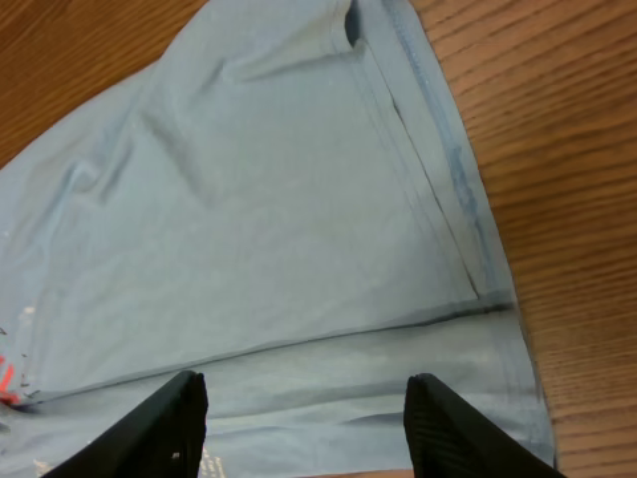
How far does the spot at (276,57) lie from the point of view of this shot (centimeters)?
About 26.8 centimeters

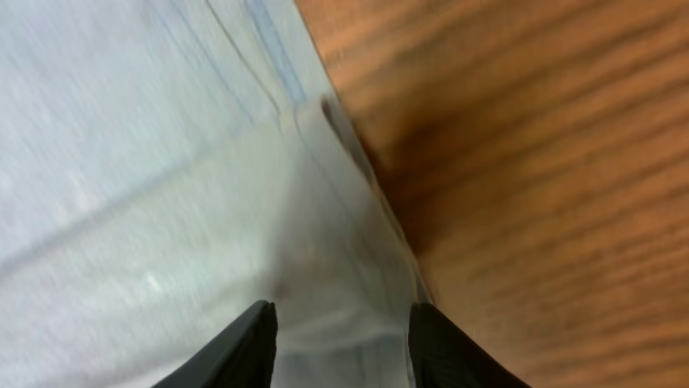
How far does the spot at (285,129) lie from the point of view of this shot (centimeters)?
About 11.4 centimeters

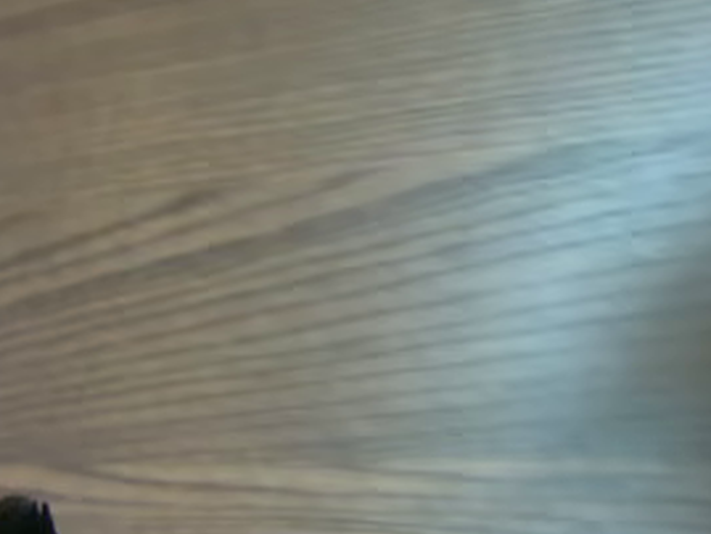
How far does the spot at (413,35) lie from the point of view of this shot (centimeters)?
About 33.7 centimeters

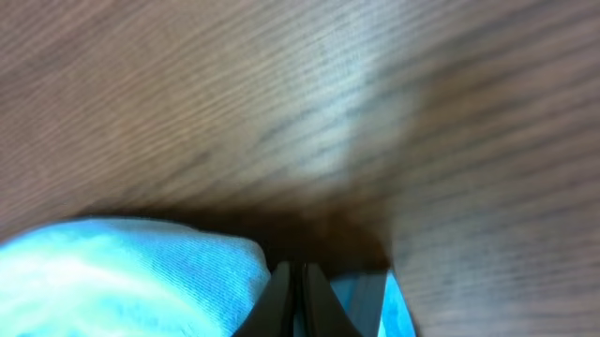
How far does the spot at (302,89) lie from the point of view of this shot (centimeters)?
About 13.9 centimeters

